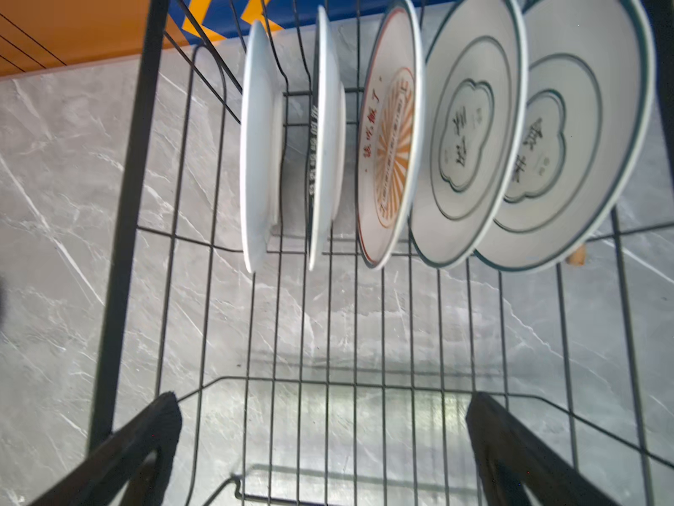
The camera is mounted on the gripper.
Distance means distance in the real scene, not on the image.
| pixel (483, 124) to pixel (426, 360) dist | 20.5 centimeters |
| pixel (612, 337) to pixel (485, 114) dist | 24.4 centimeters |
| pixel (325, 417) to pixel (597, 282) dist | 29.1 centimeters |
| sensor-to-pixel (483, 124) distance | 17.9 centimeters |
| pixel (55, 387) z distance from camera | 32.1 centimeters |
